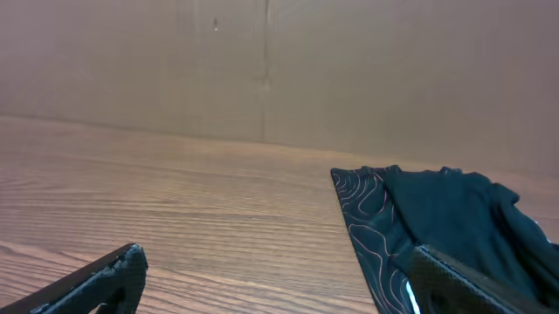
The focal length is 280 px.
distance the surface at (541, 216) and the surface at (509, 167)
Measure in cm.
17.5 cm
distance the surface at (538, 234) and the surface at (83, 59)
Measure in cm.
82.8 cm
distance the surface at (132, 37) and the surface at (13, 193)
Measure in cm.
35.6 cm
